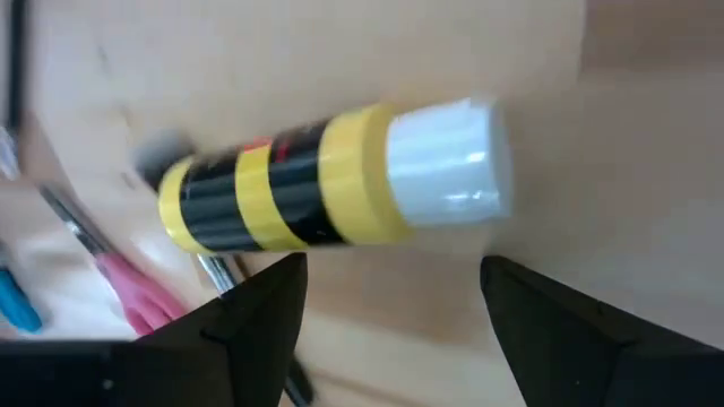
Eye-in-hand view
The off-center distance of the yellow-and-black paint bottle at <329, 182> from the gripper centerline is 1.8cm left.
